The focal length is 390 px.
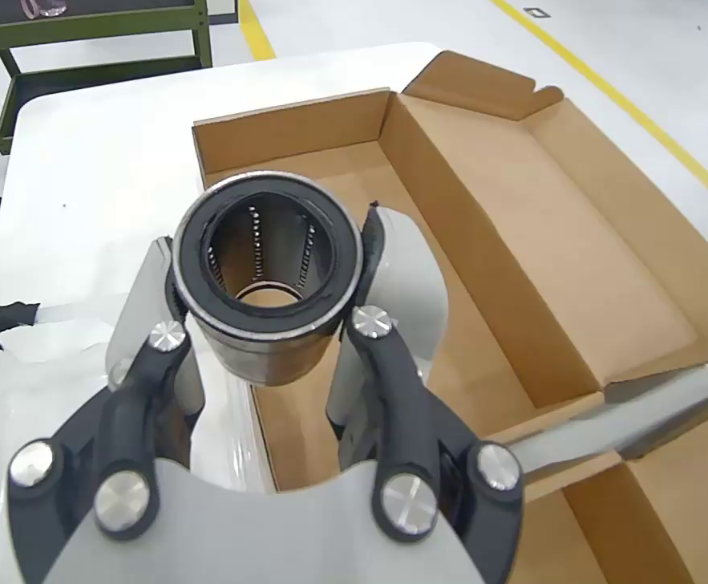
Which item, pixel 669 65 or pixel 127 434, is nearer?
pixel 127 434

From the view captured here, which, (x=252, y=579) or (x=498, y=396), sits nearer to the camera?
(x=252, y=579)

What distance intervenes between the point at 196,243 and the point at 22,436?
0.276m

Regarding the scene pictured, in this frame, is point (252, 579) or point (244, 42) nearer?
point (252, 579)

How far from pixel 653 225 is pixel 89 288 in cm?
54.9

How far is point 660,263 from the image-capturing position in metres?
0.408

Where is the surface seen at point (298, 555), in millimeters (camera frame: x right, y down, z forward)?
(-8, 37, 57)

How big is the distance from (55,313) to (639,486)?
35.0cm

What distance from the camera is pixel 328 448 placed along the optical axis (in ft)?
0.938

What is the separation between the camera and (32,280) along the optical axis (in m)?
0.301

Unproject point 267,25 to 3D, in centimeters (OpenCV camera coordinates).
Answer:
(-37.7, -119.3, 152.5)

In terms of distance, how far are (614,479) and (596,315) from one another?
107 mm

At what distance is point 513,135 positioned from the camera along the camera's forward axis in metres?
0.449

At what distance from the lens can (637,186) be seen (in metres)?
0.429

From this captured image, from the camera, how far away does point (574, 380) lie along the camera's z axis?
0.933 feet

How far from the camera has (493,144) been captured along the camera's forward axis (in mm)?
404

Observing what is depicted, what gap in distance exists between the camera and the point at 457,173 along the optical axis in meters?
0.335

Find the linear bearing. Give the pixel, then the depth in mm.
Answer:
[262, 320], 100 mm
